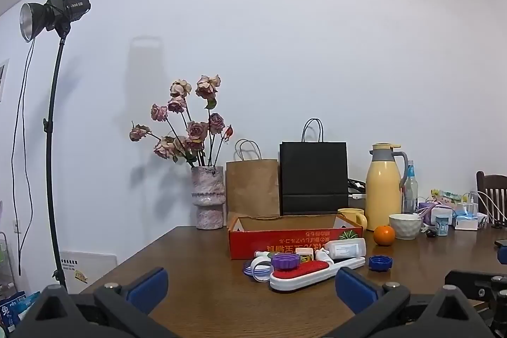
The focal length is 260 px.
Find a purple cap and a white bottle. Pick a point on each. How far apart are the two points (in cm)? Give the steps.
Purple cap: pixel (285, 261), depth ≈ 46.0 cm
White bottle: pixel (345, 249), depth ≈ 54.6 cm
Difference in the image plane ≈ 14.4 cm
Depth difference = 54.6 − 46.0 = 8.6 cm
Straight-line distance = √(difference in the image plane² + depth difference²) = √(14.4² + 8.6²) = 16.8 cm
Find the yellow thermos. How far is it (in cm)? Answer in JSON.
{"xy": [383, 188], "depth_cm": 83.2}
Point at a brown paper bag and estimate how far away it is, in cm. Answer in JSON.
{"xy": [252, 188], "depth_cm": 102.3}
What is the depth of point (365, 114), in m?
1.04
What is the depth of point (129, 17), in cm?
101.1
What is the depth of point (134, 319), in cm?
7.1
